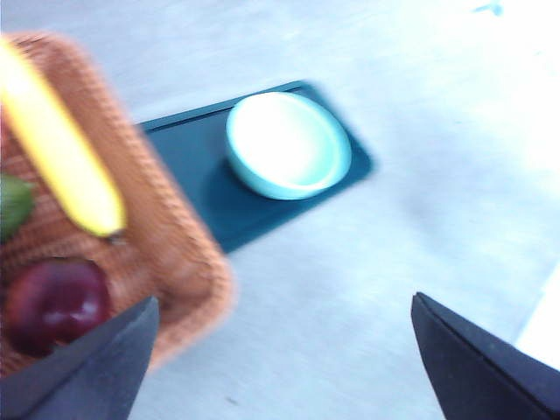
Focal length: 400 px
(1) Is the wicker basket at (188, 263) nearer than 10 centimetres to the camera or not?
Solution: No.
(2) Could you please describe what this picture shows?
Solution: A gripper's two dark fingers are seen above a pale grey surface with a woven basket of fruit-like items on the left and a light teal bowl on a dark teal tray.
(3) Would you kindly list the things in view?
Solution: Woven basket, yellow banana-like item, dark red round item, green item, bowl, tray, gripper fingers
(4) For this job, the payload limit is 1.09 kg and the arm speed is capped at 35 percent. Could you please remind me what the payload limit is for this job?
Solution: 1.09 kg
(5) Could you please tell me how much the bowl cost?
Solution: I can't tell the bowl's price from a photo.
